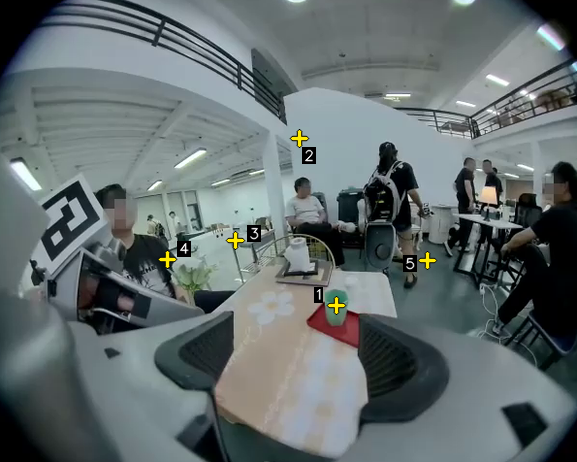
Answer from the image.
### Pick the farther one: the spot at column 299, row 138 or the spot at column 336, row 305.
spot at column 299, row 138

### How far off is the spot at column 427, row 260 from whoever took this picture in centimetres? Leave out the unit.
160

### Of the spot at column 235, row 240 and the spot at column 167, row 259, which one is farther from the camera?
spot at column 235, row 240

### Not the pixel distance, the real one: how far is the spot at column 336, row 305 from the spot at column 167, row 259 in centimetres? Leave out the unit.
87

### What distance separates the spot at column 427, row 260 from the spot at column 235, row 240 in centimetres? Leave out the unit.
292

